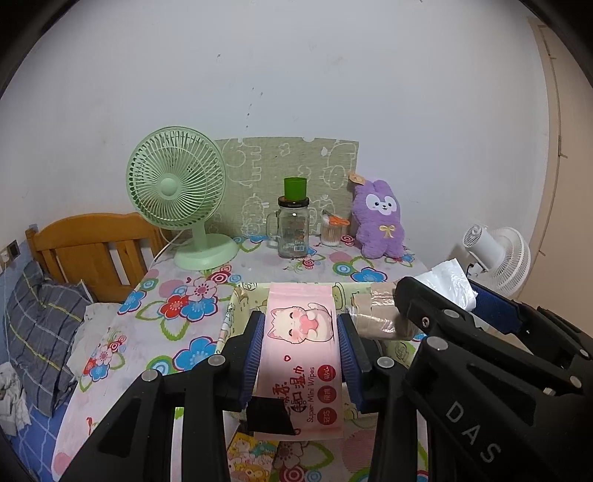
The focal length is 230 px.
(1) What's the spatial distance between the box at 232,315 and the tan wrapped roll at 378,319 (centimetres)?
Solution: 17.5 centimetres
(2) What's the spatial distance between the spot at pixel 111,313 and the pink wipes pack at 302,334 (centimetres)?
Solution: 59.4 centimetres
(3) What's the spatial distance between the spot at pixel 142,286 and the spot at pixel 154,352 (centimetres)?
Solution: 20.7 centimetres
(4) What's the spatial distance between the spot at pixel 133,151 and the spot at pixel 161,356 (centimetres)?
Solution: 37.0 centimetres
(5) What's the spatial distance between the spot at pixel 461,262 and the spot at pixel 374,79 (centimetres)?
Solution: 76.1 centimetres
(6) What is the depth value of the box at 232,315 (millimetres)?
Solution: 245 millimetres
